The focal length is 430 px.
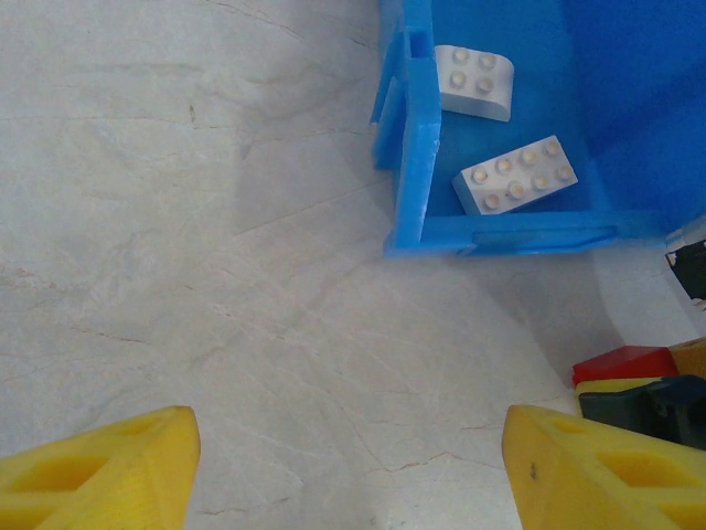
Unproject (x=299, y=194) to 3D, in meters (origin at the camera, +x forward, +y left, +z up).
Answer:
(0.263, 0.029, 0.043)

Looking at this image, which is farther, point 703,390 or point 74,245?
point 74,245

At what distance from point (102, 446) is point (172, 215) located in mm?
203

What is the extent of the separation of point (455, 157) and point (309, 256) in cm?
11.0

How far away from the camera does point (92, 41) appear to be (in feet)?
0.88

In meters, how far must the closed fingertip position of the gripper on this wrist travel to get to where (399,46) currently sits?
0.15

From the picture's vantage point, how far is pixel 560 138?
0.28m

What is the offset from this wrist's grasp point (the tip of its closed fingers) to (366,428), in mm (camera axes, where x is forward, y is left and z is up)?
(152, -11, -57)

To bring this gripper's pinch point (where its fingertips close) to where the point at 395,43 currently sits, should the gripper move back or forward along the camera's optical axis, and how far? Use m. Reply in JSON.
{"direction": "forward", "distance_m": 0.083}

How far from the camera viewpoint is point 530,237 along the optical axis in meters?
0.21

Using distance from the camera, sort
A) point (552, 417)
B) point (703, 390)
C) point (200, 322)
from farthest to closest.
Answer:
point (200, 322) > point (703, 390) > point (552, 417)

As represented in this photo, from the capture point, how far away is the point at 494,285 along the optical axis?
0.26 meters

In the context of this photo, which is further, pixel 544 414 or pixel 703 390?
pixel 703 390

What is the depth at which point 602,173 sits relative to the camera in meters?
0.26

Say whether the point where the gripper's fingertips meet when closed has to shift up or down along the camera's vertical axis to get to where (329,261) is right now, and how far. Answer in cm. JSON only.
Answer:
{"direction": "up", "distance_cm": 3.8}

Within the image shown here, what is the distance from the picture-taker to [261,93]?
27.1 cm

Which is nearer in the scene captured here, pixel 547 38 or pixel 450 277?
pixel 450 277

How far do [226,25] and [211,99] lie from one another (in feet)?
0.17

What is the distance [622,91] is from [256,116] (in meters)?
0.21

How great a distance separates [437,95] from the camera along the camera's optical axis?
0.16 metres

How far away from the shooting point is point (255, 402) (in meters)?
0.24

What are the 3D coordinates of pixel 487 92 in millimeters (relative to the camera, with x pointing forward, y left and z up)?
(254, -83, 103)

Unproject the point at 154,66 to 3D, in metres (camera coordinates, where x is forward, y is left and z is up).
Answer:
(0.269, 0.120, 0.125)

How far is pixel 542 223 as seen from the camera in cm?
21.2

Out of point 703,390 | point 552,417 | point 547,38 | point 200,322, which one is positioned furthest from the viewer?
point 547,38

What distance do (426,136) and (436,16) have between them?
0.18 m

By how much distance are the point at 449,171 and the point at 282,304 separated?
13.0 cm
